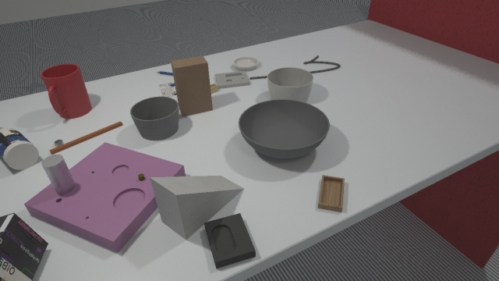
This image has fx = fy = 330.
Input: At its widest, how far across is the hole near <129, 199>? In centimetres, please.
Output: 5.5 centimeters
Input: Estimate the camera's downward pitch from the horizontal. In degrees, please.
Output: 36 deg
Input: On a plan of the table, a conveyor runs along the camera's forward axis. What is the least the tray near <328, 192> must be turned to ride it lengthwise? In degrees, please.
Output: 16 deg
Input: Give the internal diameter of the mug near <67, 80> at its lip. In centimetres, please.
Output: 7.9 centimeters
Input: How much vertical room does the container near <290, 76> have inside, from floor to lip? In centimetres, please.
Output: 5.2 centimeters
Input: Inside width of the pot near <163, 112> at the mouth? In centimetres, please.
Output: 10.5 centimeters
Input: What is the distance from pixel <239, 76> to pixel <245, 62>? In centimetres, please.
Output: 12.0 centimeters
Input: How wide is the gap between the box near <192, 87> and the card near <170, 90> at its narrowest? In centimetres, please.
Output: 7.7 centimeters
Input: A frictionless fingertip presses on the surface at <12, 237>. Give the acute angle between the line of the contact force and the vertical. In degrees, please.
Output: 76 deg
